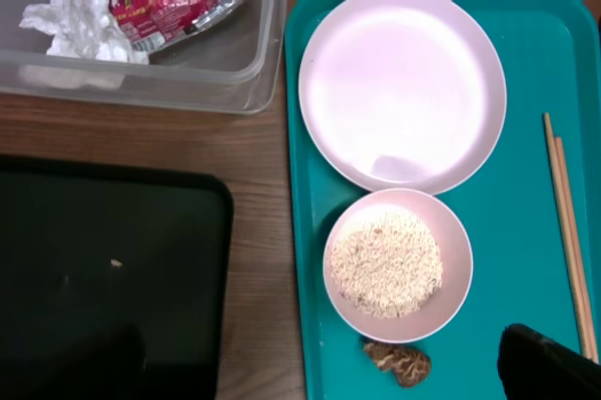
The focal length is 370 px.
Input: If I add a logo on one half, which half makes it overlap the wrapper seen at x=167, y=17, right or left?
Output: left
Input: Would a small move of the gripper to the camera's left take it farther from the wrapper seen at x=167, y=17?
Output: no
